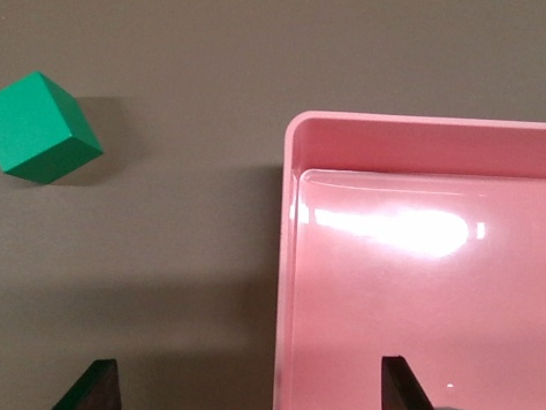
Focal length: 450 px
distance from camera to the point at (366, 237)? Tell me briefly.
Around 314 mm.
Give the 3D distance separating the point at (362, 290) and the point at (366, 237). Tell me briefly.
37 mm or so.
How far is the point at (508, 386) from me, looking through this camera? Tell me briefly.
It's about 301 mm away.
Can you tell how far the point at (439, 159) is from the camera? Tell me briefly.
Roughly 283 mm from the viewpoint.
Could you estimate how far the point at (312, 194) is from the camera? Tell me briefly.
It's 317 mm away.
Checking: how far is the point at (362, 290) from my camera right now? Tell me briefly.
Looks like 310 mm.
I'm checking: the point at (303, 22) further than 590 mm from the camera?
No.
